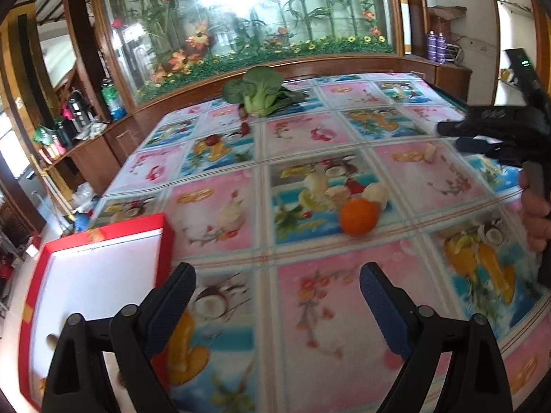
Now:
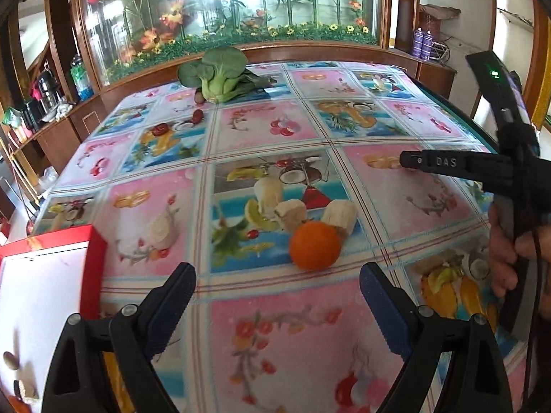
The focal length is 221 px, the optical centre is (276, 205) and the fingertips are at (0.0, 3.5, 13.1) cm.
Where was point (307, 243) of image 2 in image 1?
[353, 212]
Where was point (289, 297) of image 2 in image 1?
[341, 257]
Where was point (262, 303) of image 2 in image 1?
[320, 264]
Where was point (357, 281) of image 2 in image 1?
[392, 245]
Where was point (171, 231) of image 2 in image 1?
[239, 216]
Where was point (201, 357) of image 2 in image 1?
[271, 311]
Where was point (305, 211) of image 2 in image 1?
[348, 194]
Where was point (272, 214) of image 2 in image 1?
[322, 199]
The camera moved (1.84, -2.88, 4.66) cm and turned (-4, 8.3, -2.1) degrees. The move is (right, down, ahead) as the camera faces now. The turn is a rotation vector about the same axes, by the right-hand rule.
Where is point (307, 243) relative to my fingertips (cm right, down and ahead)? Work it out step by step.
In image 1: (353, 212)
Lens distortion: small
With the camera's turn undone = (353, 212) rotated by (4, -8.3, 2.1) degrees = (319, 199)
Shift in y = 199 - 243 = -44 px
Pixels from centre = 199 - 205 = -6 px
Depth = (focal length * move down - pixels from centre * move ahead) / shift = (221 * (-2.88) - (-6) * 4.66) / (-44) = (-636.48 - (-27.96)) / (-44) = -608.52 / (-44) = 13.8 cm
Right of the camera = (x - centre x) * depth / focal length = (307 - 276) * 13.8 / 221 = 1.9 cm
Down from the camera = (y - centre y) * depth / focal length = (243 - 205) * 13.8 / 221 = 2.4 cm
From the fingertips = (right, down, depth) - fingertips = (1.9, 2.4, 13.8) - (0.0, 3.5, 13.1) = (1.9, -1.1, 0.7) cm
Between the fingers? maybe
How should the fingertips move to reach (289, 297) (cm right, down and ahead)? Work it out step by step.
In image 1: (341, 257)
Lens distortion: small
With the camera's turn undone = (341, 257) rotated by (4, -8.3, 2.1) degrees = (305, 241)
Shift in y = 241 - 297 = -56 px
Pixels from centre = 241 - 205 = 36 px
Depth = (focal length * move down - pixels from centre * move ahead) / shift = (221 * (-2.88) - 36 * 4.66) / (-56) = (-636.48 - 167.76) / (-56) = -804.24 / (-56) = 14.4 cm
Right of the camera ~ 0.9 cm
Down from the camera ~ 6.3 cm
From the fingertips = (right, down, depth) - fingertips = (0.9, 6.3, 14.4) - (0.0, 3.5, 13.1) = (0.9, 2.8, 1.3) cm
Between the fingers? no
